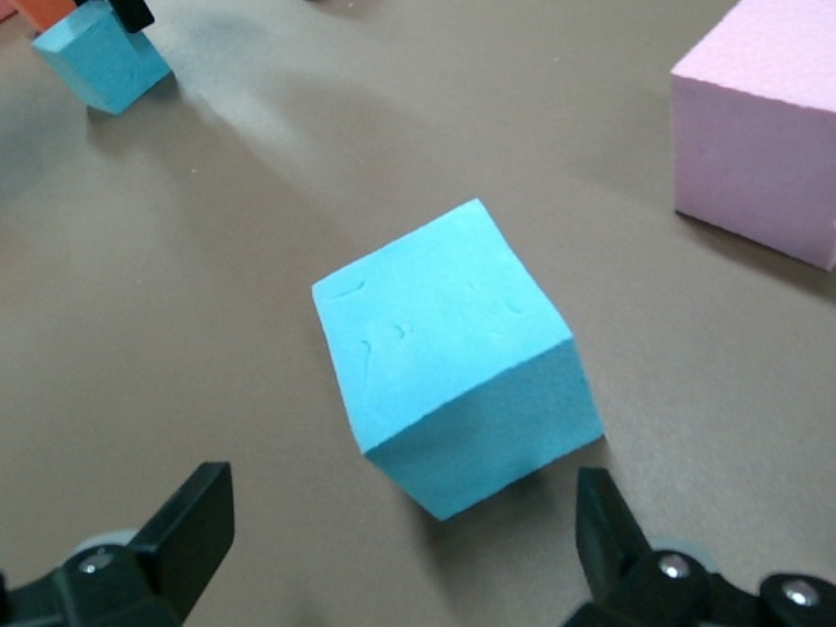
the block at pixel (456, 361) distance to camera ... 15.0 cm
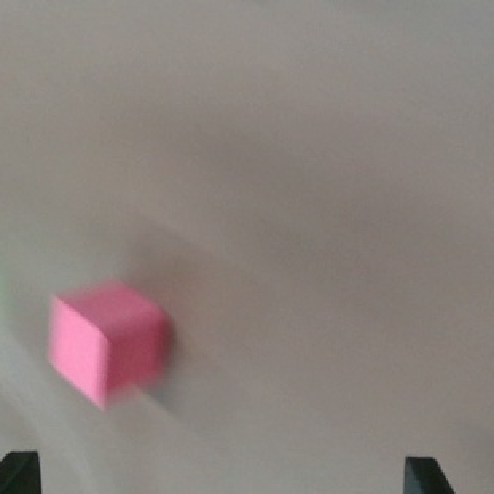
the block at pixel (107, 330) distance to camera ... 43.7 cm
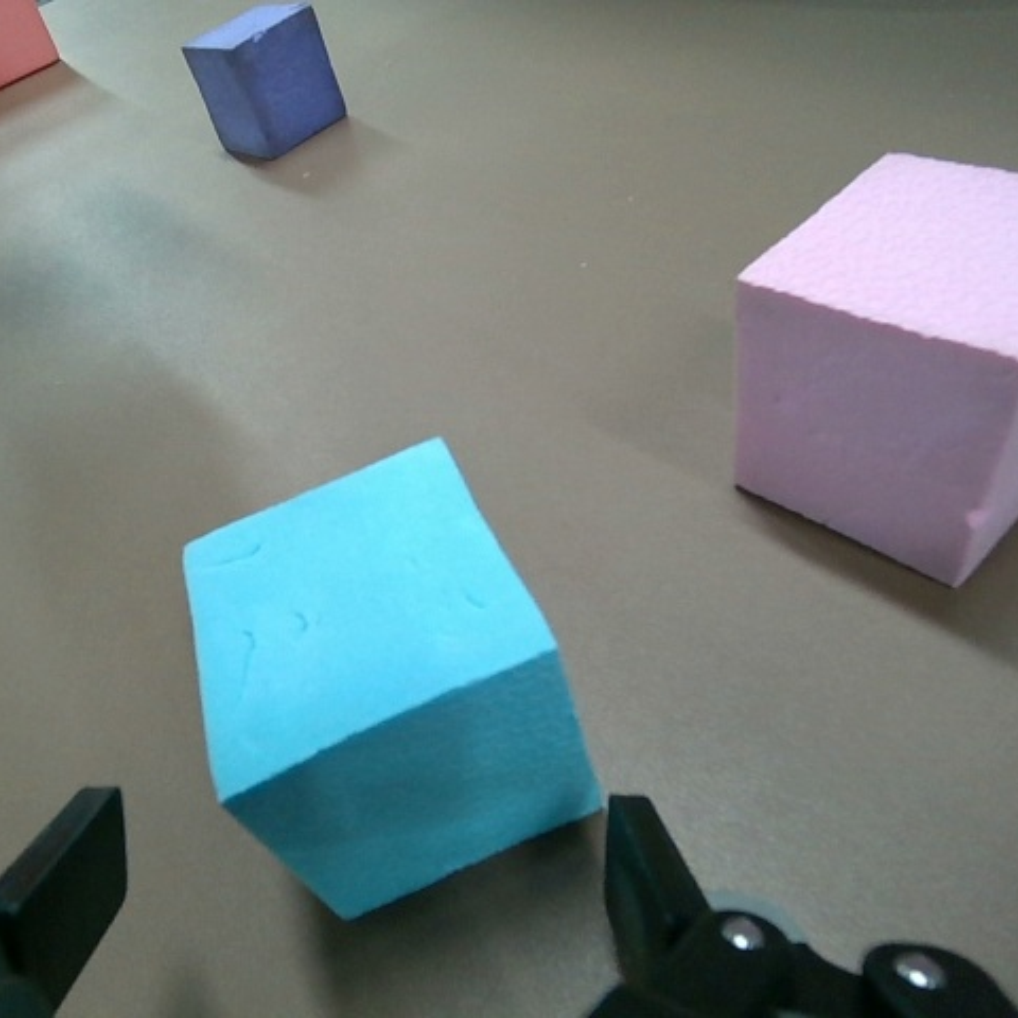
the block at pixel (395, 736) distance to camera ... 13.5 cm
